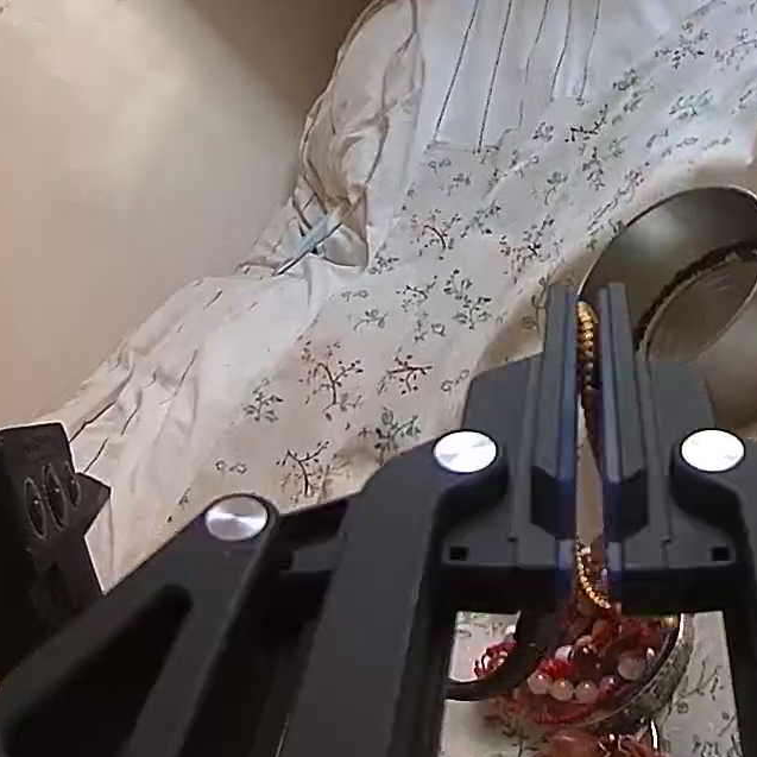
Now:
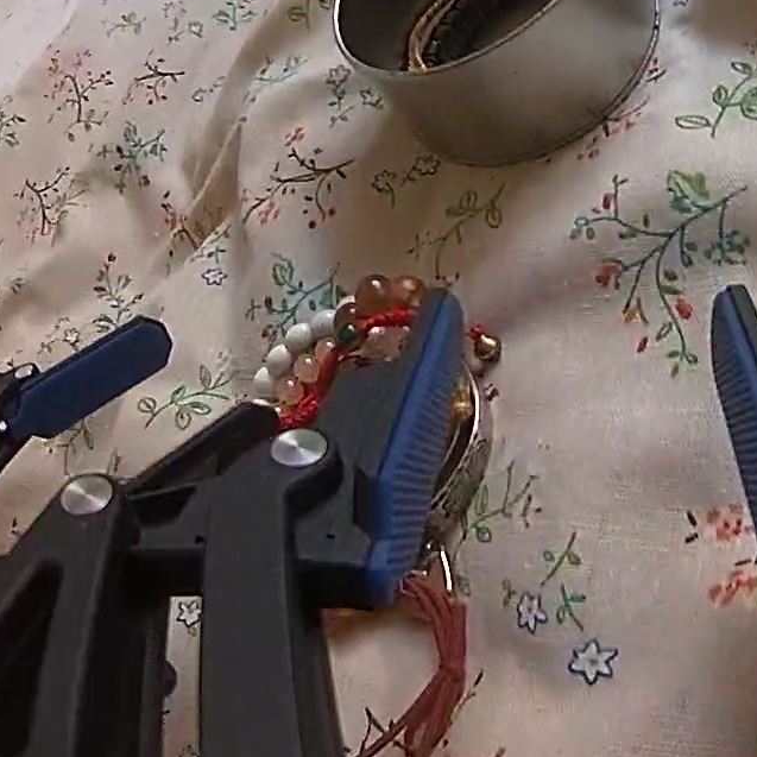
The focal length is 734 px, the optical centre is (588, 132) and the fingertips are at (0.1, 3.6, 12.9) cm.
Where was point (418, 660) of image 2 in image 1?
out of view
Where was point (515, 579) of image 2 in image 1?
[701, 735]
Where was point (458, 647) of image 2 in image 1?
out of view
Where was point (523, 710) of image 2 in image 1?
out of view
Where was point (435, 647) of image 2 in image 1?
out of view
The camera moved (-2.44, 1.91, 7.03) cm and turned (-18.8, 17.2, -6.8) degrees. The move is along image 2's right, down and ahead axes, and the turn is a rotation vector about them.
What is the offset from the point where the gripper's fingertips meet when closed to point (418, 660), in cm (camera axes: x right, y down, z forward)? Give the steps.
Match in image 1: out of view, so can't triangulate
Depth ≈ 13.3 cm
Right of the camera ≈ -3.9 cm
Down from the camera ≈ 12.1 cm
From the fingertips = (right, down, depth) - fingertips = (-3.9, 12.1, 13.3) - (0.1, 3.6, 12.9) = (-4.0, 8.5, 0.4) cm
Would the fingertips close on that exact spot? no
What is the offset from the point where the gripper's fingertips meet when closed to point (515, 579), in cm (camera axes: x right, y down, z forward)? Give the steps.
Match in image 1: (701, 735)
Lens distortion: too large to triangulate
Depth ≈ 13.7 cm
Right of the camera ≈ -1.6 cm
Down from the camera ≈ 9.7 cm
From the fingertips = (right, down, depth) - fingertips = (-1.6, 9.7, 13.7) - (0.1, 3.6, 12.9) = (-1.7, 6.1, 0.8) cm
Would the fingertips close on that exact spot? no
